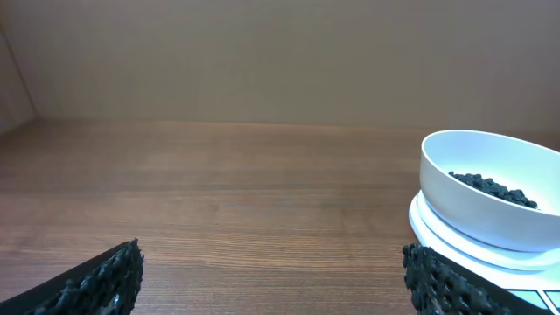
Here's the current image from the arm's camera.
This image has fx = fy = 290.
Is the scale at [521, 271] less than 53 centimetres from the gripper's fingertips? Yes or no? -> Yes.
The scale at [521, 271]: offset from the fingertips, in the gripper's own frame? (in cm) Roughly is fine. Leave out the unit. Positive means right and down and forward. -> 23, 14, 12
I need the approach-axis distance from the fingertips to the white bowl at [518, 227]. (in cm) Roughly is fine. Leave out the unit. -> 12
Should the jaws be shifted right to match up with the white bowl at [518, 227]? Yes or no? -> Yes.
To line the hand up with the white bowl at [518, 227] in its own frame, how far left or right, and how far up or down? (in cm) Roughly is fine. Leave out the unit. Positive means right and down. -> 20, 9
